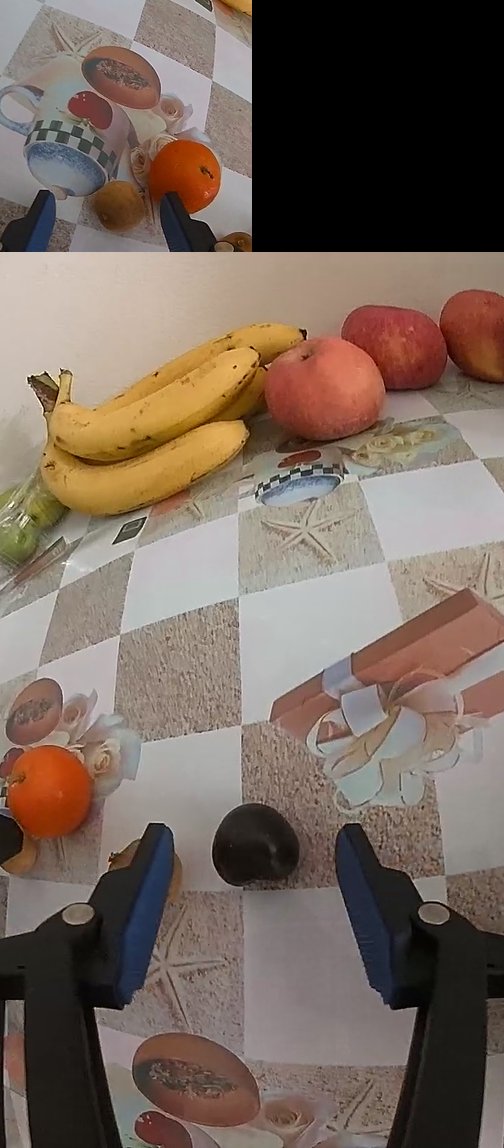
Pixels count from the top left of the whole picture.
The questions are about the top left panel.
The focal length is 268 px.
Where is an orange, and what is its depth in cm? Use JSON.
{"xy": [186, 174], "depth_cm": 12.3}
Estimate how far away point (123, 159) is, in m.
0.148
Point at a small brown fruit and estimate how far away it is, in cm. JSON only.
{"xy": [119, 205], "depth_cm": 11.8}
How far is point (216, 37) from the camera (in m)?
0.206
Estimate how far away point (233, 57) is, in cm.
20.6
